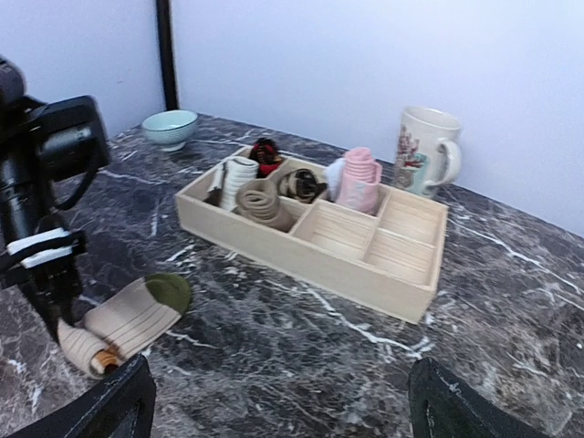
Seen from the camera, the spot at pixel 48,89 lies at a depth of 49.7 centimeters.
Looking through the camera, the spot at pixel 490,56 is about 39.5 centimeters away.
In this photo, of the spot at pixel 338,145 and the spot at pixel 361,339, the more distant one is the spot at pixel 338,145.
